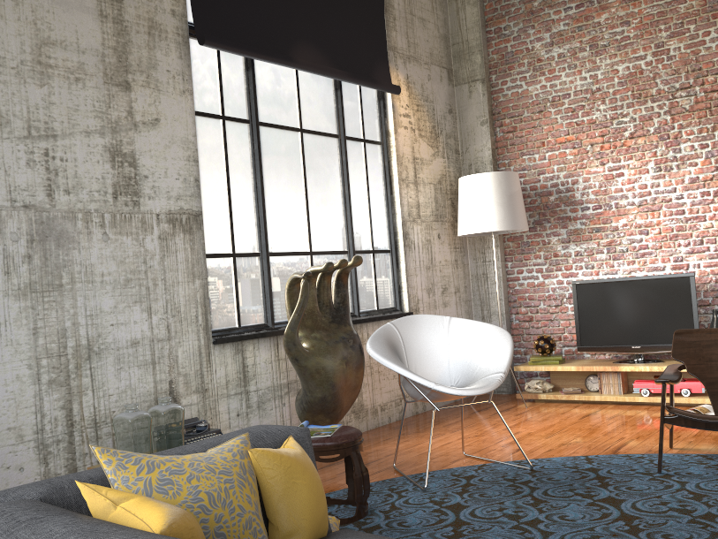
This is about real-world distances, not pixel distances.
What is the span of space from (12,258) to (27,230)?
0.62 feet

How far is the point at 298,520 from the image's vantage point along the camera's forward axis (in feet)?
7.03

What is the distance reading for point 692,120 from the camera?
7186 mm

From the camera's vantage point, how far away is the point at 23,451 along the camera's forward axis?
170 inches

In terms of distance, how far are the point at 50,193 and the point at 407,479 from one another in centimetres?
281

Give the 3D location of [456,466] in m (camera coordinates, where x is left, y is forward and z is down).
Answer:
(-0.65, 5.28, 1.33)

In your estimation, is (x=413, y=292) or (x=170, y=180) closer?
(x=170, y=180)

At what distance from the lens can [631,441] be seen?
5.64m

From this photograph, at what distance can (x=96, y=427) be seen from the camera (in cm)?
469

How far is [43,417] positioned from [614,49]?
19.9 ft

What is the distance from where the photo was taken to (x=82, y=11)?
190 inches

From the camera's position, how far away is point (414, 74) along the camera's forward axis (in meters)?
7.90

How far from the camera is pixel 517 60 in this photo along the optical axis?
8188mm

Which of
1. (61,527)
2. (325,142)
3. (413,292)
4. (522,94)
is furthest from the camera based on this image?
(522,94)

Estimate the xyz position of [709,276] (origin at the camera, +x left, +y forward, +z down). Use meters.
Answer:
(-3.18, 7.15, 0.06)

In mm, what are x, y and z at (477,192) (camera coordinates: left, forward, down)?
(-1127, 7474, -736)

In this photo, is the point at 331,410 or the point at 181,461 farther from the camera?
the point at 331,410

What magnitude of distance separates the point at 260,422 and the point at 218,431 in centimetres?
93

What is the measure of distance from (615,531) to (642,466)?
4.15 feet

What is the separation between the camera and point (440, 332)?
5484 millimetres

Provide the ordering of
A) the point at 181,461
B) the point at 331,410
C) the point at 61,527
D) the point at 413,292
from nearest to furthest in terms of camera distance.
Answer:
the point at 61,527
the point at 181,461
the point at 331,410
the point at 413,292

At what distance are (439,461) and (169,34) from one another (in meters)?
3.50
